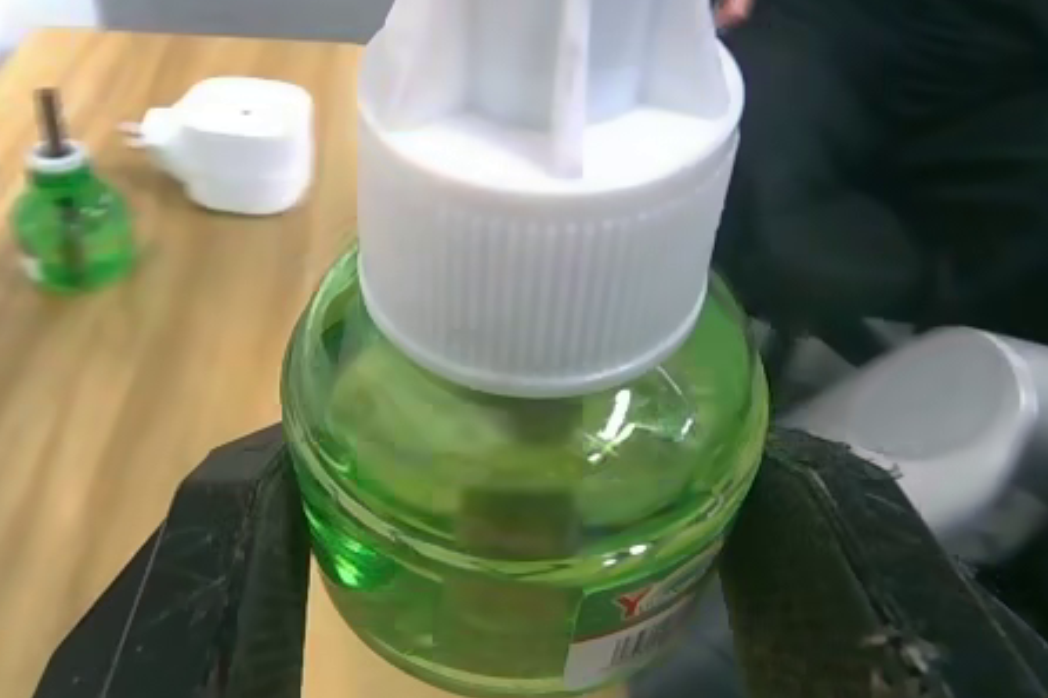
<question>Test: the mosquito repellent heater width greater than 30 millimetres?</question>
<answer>yes</answer>
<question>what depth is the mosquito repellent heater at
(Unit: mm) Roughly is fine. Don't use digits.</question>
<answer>four hundred seven millimetres</answer>
